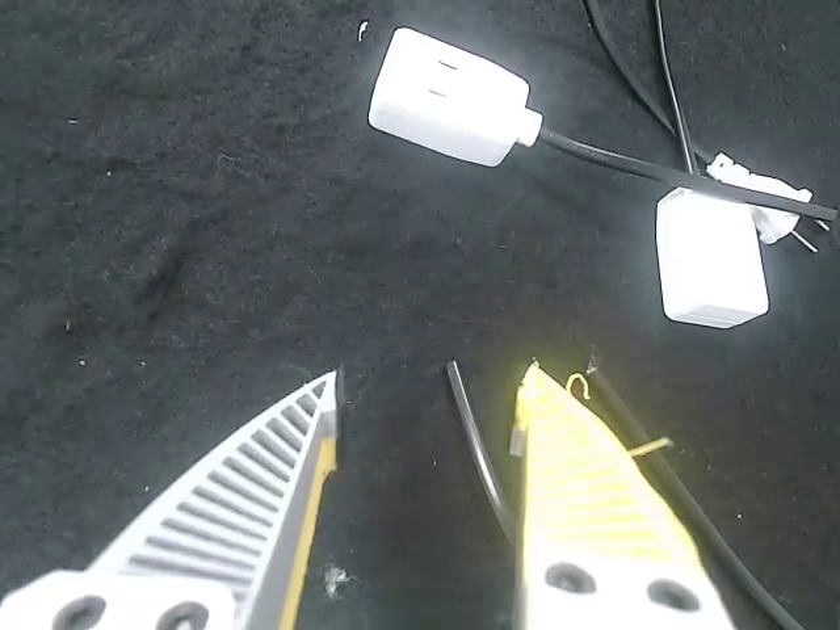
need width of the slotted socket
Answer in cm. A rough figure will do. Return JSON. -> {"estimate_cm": 3}
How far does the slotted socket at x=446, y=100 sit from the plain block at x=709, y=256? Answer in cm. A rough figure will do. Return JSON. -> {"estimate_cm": 10}
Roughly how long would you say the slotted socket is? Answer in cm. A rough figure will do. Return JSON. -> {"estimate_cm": 6}
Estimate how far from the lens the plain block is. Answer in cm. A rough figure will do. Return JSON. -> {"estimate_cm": 20}
